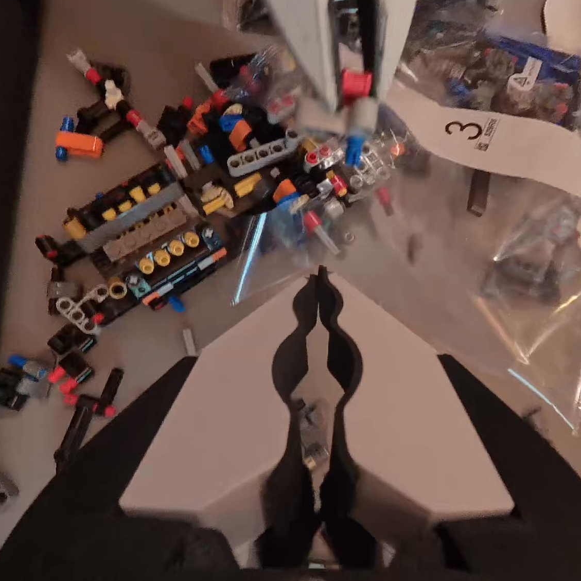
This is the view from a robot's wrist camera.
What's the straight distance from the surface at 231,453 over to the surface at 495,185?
My estimate is 22.6 centimeters.
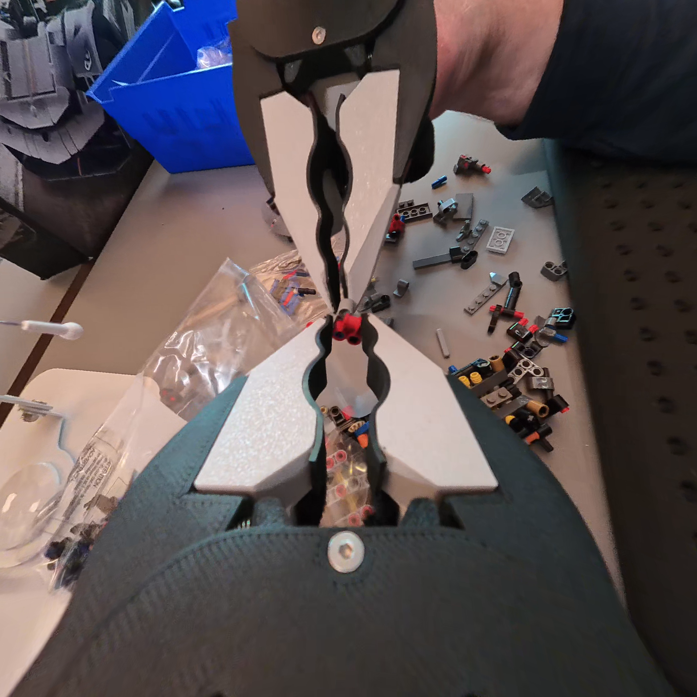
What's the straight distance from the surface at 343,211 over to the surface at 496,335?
My estimate is 15.2 centimeters.
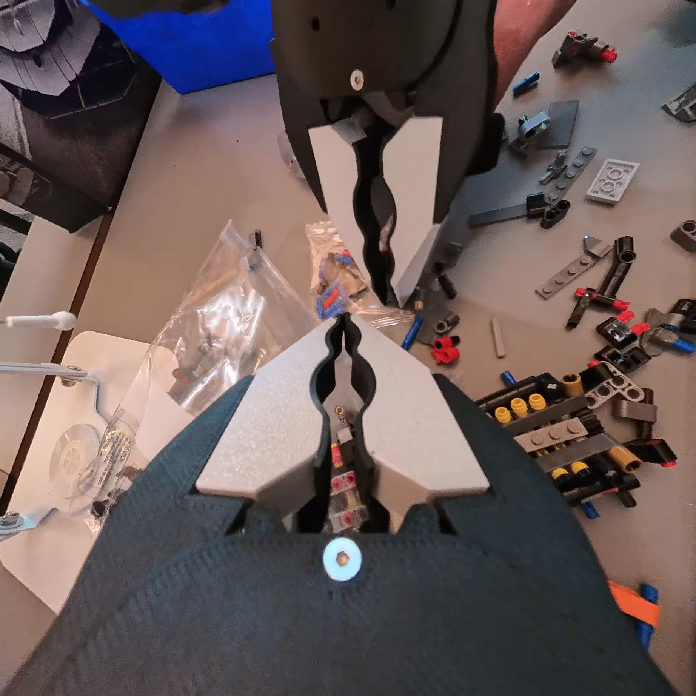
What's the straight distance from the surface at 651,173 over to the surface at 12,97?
My estimate is 49.3 centimeters.
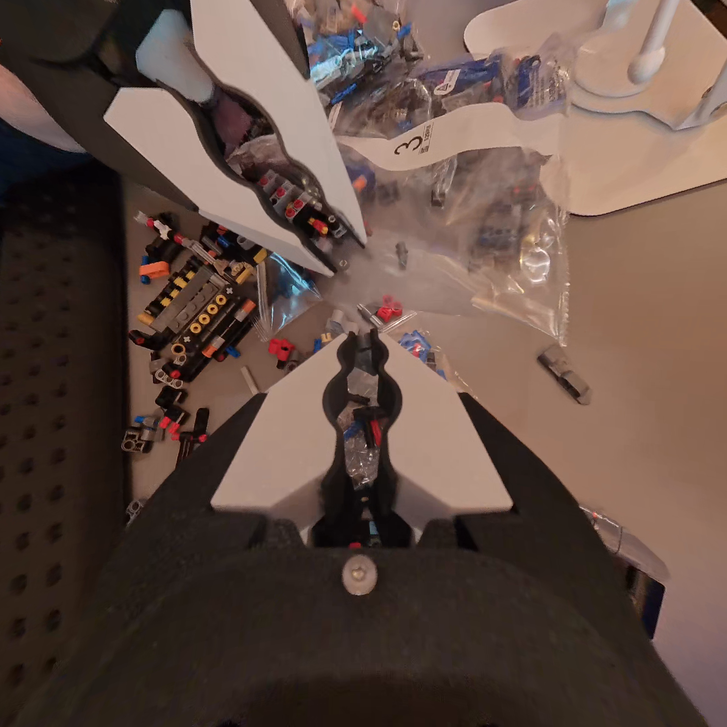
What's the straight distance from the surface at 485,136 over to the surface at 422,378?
My estimate is 16.7 centimeters.
